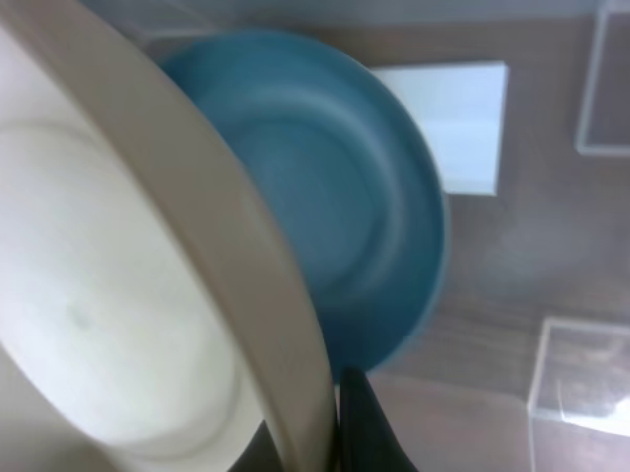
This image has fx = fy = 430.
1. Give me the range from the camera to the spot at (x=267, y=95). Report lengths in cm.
around 24.3 cm
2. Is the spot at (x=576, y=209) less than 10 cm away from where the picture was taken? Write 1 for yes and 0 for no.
0
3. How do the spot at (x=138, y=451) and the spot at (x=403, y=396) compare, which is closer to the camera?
the spot at (x=138, y=451)
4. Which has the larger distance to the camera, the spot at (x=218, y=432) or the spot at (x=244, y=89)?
the spot at (x=244, y=89)
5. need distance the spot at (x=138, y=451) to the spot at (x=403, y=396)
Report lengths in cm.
around 21.0 cm
